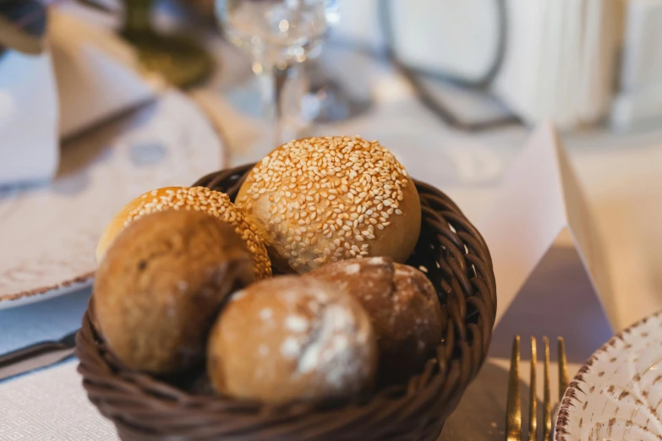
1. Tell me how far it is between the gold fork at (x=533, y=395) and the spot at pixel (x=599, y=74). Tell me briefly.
Roughly 341mm.
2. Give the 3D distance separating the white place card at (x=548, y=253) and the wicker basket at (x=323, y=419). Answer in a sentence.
They're about 178mm apart.
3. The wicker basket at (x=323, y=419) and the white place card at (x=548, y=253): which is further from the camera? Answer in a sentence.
The more distant is the white place card.
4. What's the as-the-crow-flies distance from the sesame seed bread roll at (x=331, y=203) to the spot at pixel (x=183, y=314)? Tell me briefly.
Around 112mm.
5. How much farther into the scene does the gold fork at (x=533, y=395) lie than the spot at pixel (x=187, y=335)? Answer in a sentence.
That's about 76mm.
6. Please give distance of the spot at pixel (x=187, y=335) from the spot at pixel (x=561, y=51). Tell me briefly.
~422mm
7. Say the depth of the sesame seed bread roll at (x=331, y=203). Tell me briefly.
About 452mm from the camera.
